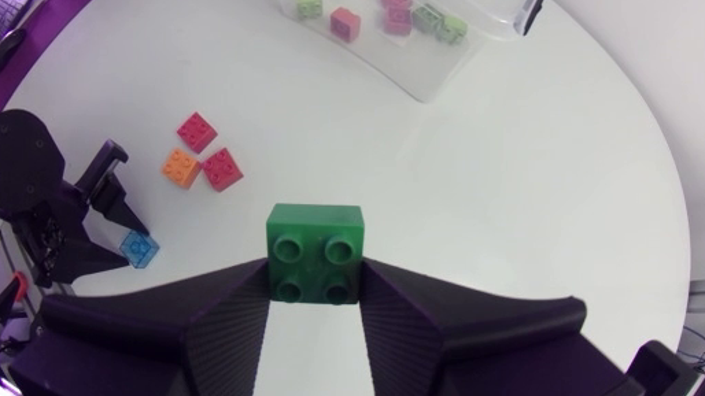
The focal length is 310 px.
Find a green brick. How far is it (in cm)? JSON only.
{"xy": [318, 250], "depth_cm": 9.4}
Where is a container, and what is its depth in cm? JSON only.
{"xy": [494, 14], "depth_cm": 15.6}
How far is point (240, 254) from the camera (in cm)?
29.9
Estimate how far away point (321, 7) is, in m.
0.302
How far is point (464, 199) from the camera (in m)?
0.307
